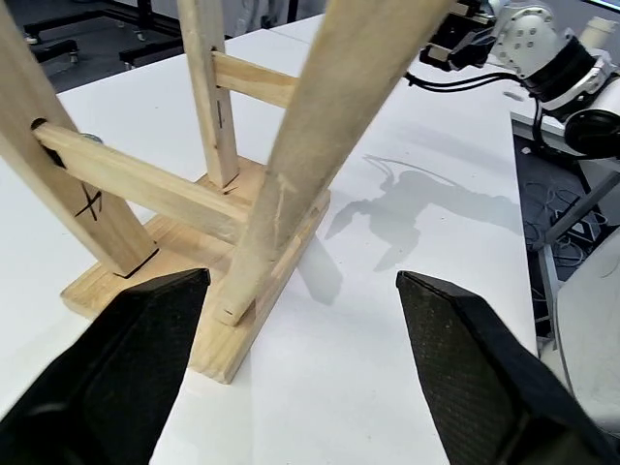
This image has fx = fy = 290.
- Estimate how far pixel 254,417 lies from pixel 514,195 in the physical scene.
- 19.7 inches
- How far away from the viewer does pixel 261,263 sit?
- I'd estimate 5.8 inches.
- Find out if pixel 139,188 is farther than 11 inches from the camera
(yes/no)
- No.
- Pixel 377,213 vs pixel 254,417: is the first one nearer the camera? (yes/no)
- No.
